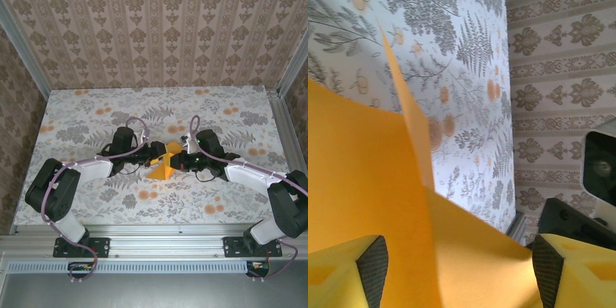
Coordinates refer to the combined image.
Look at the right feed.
> Euclidean distance, fingertips → the orange paper at <344, 173> (mm)?
112 mm
